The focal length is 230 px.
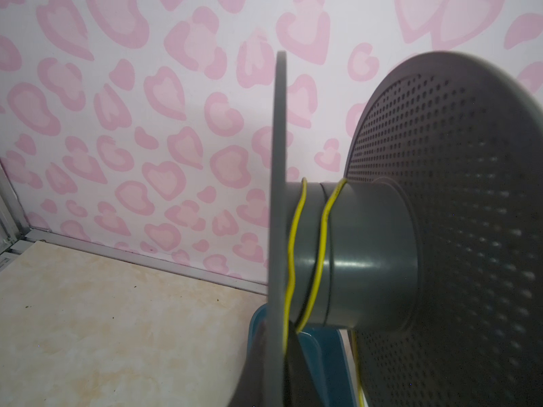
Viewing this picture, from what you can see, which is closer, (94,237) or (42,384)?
(42,384)

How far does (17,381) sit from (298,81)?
0.53 meters

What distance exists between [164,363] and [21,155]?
0.40 meters

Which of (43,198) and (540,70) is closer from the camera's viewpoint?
(540,70)

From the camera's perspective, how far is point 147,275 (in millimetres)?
457

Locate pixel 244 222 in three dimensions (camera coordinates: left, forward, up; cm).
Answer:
(5.2, 43.5, -3.4)

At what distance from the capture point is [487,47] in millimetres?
267

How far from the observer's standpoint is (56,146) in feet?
1.23

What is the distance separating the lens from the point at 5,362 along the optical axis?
0.32 m

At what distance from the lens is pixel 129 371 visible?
0.34m

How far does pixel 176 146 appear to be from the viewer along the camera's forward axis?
0.36m

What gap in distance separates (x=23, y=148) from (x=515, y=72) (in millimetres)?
722

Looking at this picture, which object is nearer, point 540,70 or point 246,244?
point 540,70

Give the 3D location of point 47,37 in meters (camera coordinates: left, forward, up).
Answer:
(0.283, 0.290, 0.197)

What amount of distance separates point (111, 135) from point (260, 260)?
0.34m

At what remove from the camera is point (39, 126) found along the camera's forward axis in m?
0.36

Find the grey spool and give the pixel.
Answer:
(372, 253)

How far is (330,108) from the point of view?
315 mm
